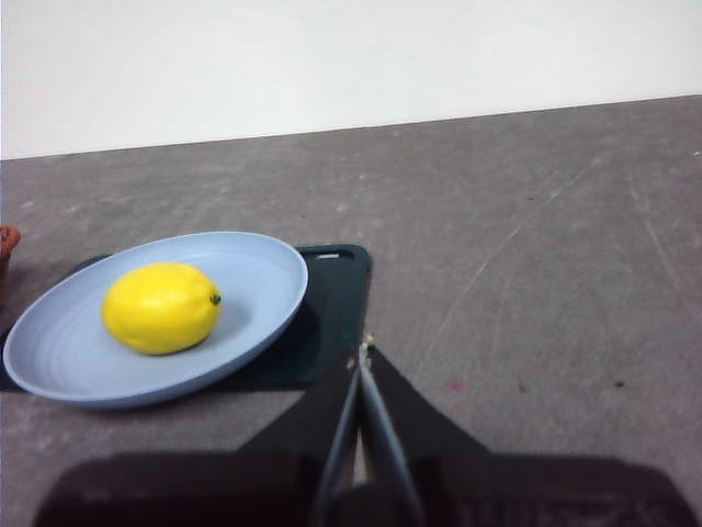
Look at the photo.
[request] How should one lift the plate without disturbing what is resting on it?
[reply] Hold it firmly by the rim and keep it level so that nothing rolls off.
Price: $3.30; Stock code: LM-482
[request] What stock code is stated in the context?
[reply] LM-482
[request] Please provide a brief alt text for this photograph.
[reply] A lemon rests on a light-blue plate set on a dark tray atop a grey surface.
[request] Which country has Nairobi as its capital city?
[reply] Kenya
[request] Please estimate how far the lemon at pixel column 160, row 307 lies from the plate at pixel column 257, row 280.
[reply] Straight-line distance, the lemon at pixel column 160, row 307 to the plate at pixel column 257, row 280: 9.3 cm.
[request] Estimate how far from the lens the black tray at pixel column 335, row 296 is.
[reply] Looking through the camera, the black tray at pixel column 335, row 296 is about 37.2 cm away.
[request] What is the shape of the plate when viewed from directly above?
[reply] Round
